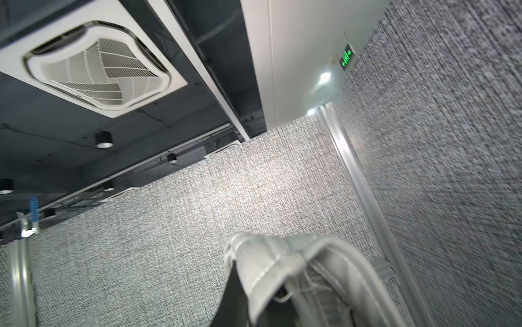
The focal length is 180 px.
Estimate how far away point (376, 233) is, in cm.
52.5
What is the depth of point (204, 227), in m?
0.617
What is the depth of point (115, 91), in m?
1.725
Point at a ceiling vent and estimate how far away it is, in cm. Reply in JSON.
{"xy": [96, 63], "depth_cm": 142.1}
